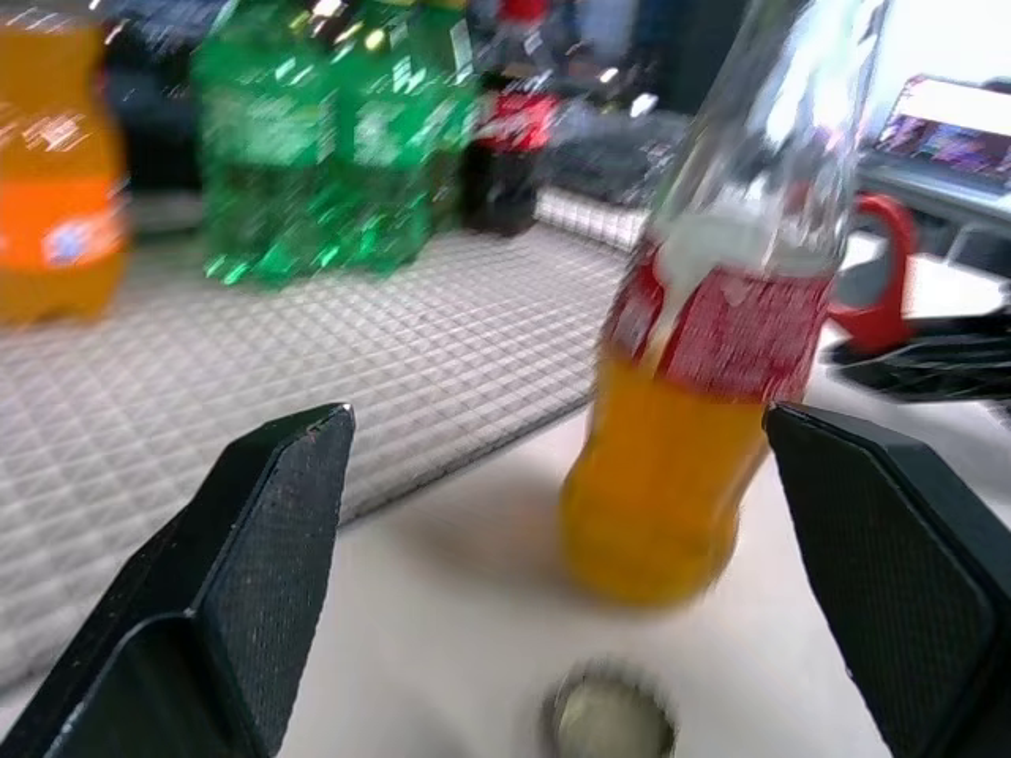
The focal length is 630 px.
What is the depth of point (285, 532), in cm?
7.4
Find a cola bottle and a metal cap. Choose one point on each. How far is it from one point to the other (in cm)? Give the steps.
Cola bottle: pixel (517, 78), depth: about 42.6 cm
Metal cap: pixel (602, 714), depth: about 16.1 cm
Offset across the image: about 29.4 cm
Depth offset = 42.6 - 16.1 = 26.5 cm
Total distance = sqrt(offset across the image^2 + depth offset^2) = sqrt(29.4^2 + 26.5^2) = 39.6 cm
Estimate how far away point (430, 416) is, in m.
0.268
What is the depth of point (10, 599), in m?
0.164
